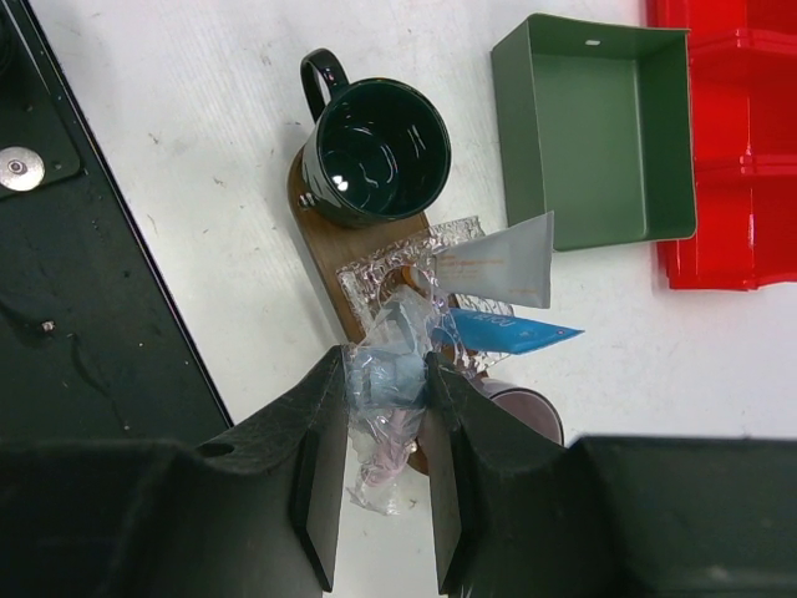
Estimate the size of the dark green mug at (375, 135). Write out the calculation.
Real size ≈ 8.9 cm
Opposite edges: (375, 223), (376, 79)
Size in pixels = √((376 − 375)² + (223 − 79)²) = 144 px
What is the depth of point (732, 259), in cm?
58.1
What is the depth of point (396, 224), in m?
0.40
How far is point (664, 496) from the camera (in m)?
0.03
